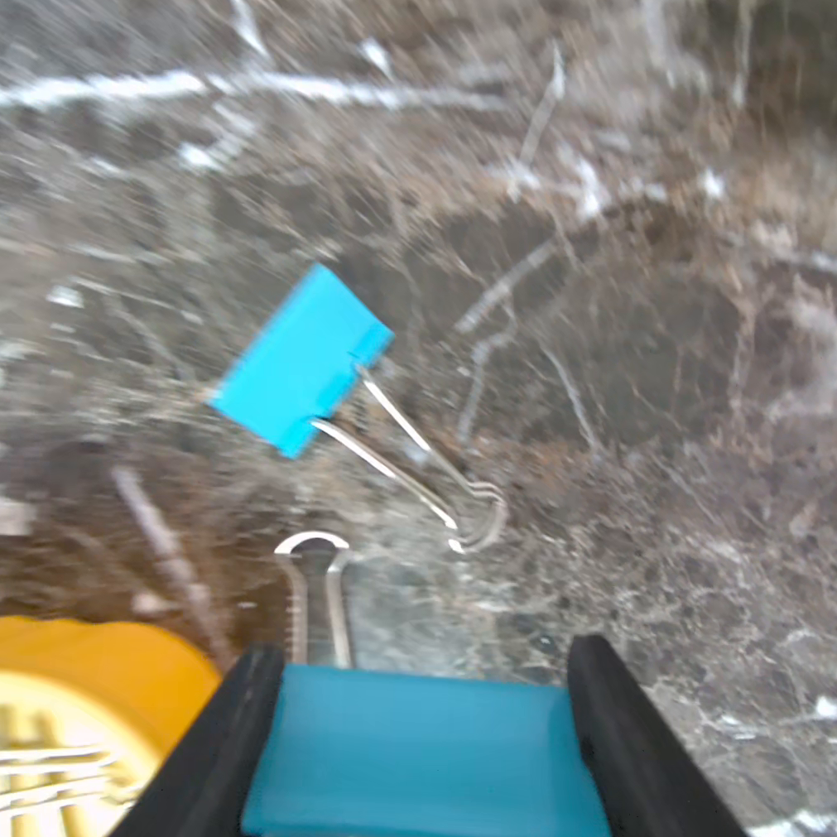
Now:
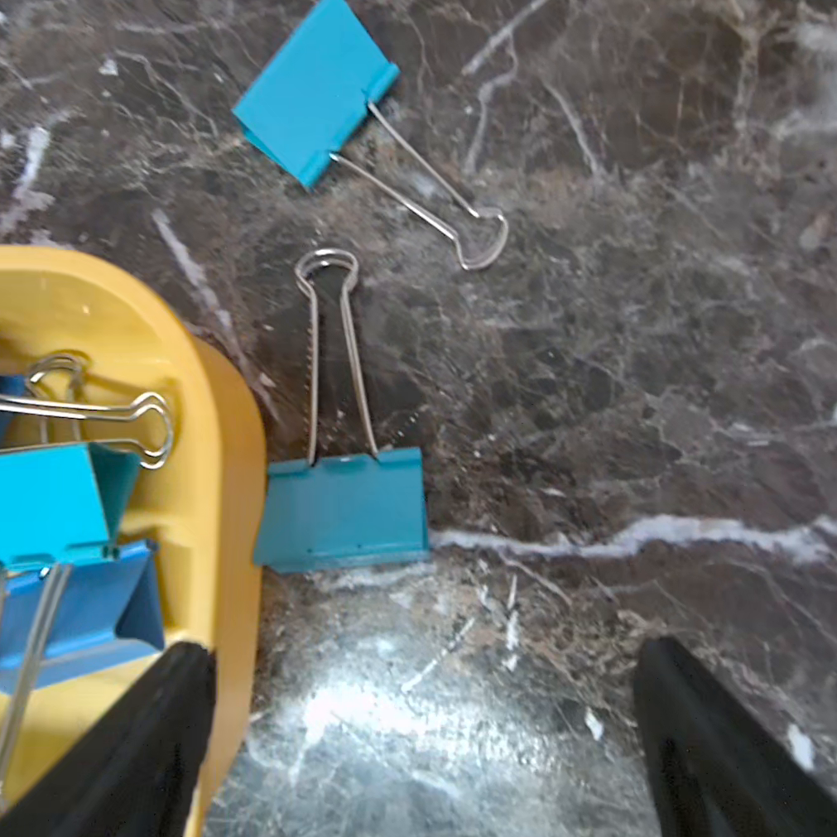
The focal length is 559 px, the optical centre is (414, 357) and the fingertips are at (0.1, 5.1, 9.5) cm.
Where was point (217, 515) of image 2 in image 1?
out of view
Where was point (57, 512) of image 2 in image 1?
out of view
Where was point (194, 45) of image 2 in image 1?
[163, 278]
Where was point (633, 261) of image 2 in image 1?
[628, 543]
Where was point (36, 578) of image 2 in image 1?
out of view
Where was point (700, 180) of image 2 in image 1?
[695, 460]
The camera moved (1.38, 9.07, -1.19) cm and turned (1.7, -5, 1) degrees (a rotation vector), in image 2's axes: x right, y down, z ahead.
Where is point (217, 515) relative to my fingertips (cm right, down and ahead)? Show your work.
Match in image 1: out of view, so can't triangulate
Depth ≈ 12.4 cm
Right of the camera ≈ -4.4 cm
Down from the camera ≈ 3.3 cm
From the fingertips = (right, down, depth) - fingertips = (-4.4, 3.3, 12.4) - (0.1, 5.1, 9.5) = (-4.5, -1.8, 2.9) cm
Between the fingers? no
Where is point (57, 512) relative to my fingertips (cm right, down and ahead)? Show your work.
Match in image 1: out of view, so can't triangulate
Depth ≈ 16.0 cm
Right of the camera ≈ -10.3 cm
Down from the camera ≈ 4.2 cm
From the fingertips = (right, down, depth) - fingertips = (-10.3, 4.2, 16.0) - (0.1, 5.1, 9.5) = (-10.4, -0.9, 6.5) cm
Between the fingers? no
